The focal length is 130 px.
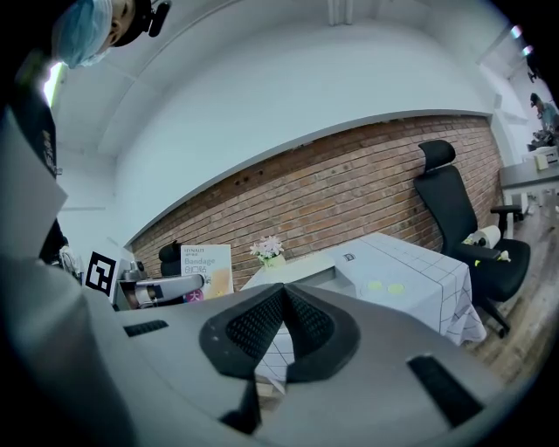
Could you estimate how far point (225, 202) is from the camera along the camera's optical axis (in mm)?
961

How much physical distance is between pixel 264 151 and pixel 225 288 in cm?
74.6

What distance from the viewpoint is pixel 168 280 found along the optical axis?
0.150 m

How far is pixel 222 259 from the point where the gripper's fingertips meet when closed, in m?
0.148

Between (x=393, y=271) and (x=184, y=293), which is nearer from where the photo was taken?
(x=184, y=293)

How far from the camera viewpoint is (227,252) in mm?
224

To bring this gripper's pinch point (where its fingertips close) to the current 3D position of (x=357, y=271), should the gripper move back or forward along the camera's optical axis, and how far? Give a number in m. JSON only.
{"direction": "forward", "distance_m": 0.320}

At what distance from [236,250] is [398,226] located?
1157mm

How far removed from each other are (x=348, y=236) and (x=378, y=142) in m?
0.667

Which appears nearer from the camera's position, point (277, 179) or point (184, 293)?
point (184, 293)

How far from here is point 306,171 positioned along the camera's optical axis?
2.673ft

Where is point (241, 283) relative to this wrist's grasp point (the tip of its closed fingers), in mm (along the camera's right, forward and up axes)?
(-312, 867, -444)

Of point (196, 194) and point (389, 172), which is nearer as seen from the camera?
point (389, 172)

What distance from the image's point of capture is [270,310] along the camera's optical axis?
0.077 meters

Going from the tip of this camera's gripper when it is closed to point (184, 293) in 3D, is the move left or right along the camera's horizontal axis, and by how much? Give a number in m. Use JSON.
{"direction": "left", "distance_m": 0.142}

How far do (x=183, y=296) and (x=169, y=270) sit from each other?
1286 millimetres

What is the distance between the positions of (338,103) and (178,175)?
126.7 cm

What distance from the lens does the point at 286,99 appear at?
2.214 feet

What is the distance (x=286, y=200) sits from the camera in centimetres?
85.5

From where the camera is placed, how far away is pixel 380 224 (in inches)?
28.63

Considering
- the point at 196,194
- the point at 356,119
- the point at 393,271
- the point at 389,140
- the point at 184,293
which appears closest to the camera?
the point at 184,293

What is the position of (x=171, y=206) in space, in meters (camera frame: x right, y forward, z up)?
(-0.975, 0.971, 0.131)

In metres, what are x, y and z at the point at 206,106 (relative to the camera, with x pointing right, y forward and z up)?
(-0.609, 0.786, 0.932)

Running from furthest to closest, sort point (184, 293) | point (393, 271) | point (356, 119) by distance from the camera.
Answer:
1. point (356, 119)
2. point (393, 271)
3. point (184, 293)

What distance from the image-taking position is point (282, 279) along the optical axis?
0.436 m

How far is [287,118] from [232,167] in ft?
1.506

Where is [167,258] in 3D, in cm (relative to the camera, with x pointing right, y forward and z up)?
(-108.6, 100.1, -35.9)
